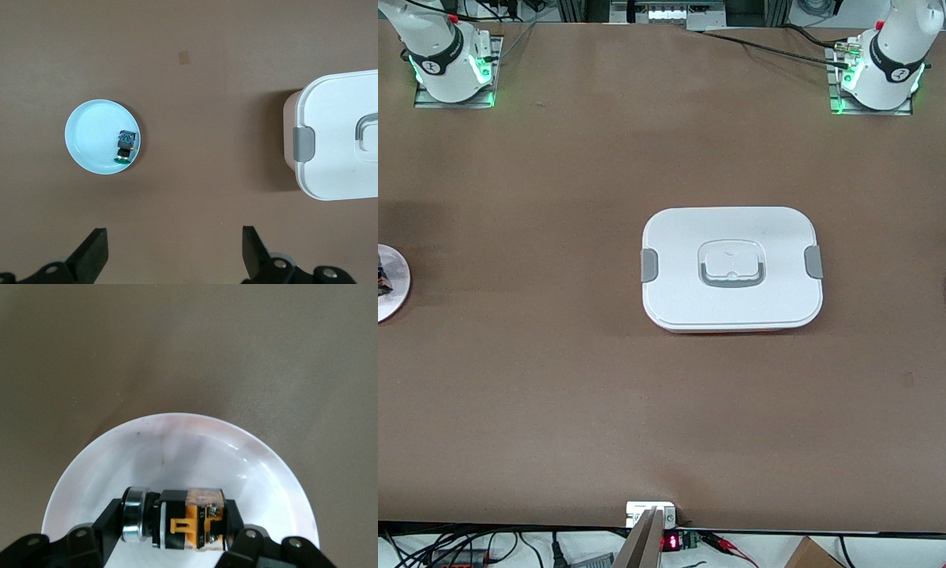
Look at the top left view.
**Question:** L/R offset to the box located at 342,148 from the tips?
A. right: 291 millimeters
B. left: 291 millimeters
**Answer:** A

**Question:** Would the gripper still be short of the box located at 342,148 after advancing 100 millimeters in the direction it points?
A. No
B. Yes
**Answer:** B

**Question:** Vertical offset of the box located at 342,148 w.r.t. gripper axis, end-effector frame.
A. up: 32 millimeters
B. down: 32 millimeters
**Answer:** A

